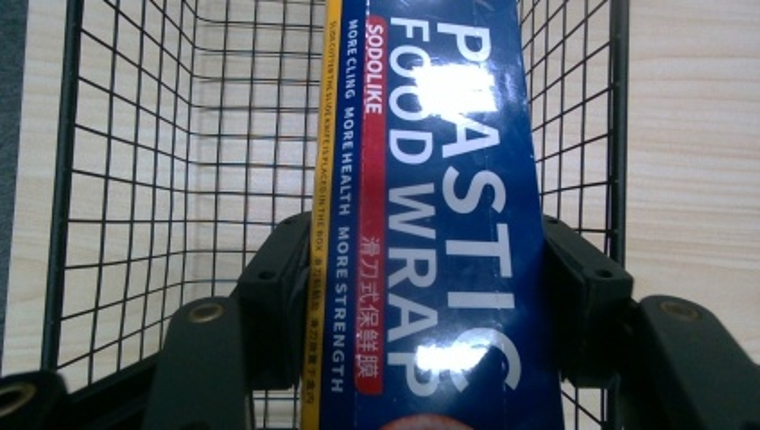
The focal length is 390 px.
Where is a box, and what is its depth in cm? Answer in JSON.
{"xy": [429, 357], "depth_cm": 7.2}
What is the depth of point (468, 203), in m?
0.082
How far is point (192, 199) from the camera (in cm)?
17.5
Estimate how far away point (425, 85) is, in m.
0.088
